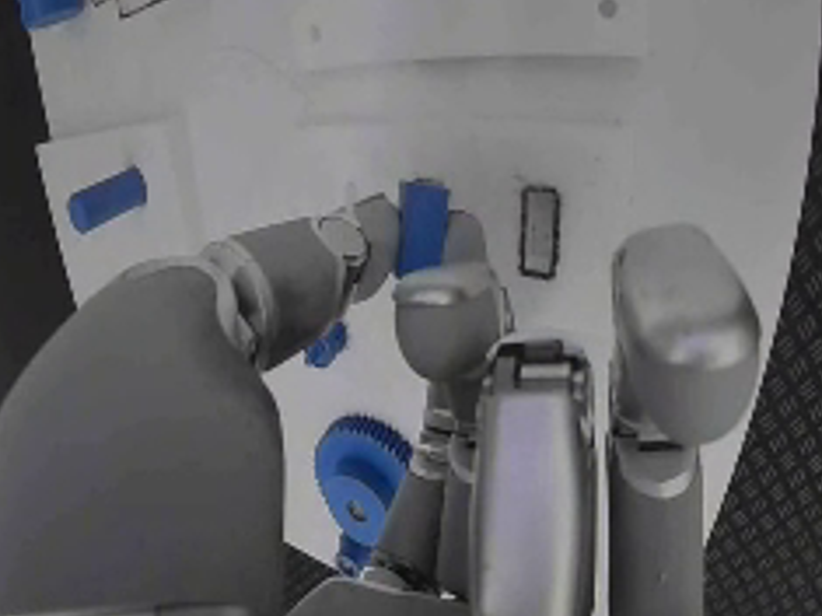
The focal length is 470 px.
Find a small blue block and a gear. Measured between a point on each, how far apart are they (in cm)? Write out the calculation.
Small blue block: pixel (124, 190), depth ~ 19.9 cm
Gear: pixel (358, 460), depth ~ 19.9 cm
Offset in the image plane ~ 14.4 cm
Depth offset = 19.9 - 19.9 = 0.0 cm
Distance = sqrt(offset in the image plane**2 + depth offset**2) = sqrt(14.4**2 + 0.0**2) = 14.4 cm
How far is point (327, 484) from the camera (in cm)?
20.7
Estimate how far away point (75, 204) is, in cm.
18.3
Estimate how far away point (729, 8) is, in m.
0.09
